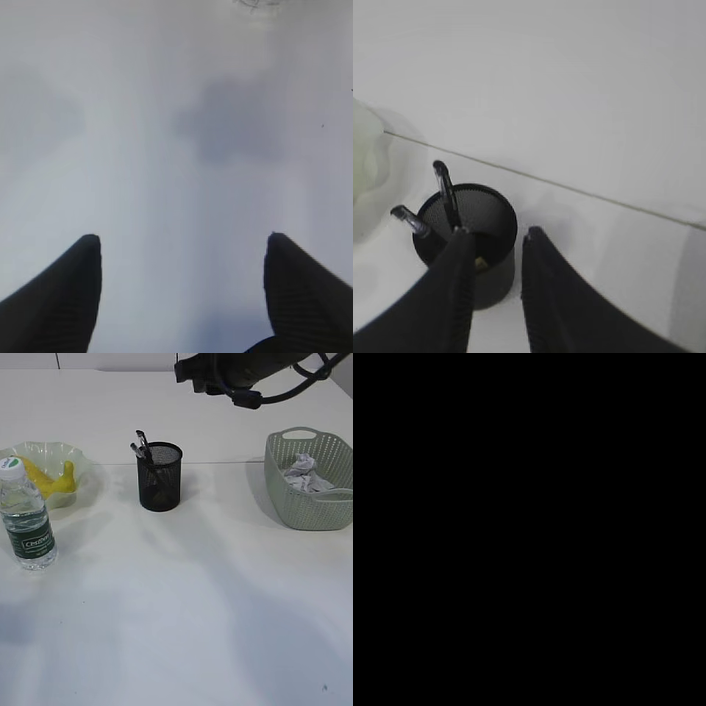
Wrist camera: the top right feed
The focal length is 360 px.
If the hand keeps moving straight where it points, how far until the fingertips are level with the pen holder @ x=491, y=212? 18.4 cm.
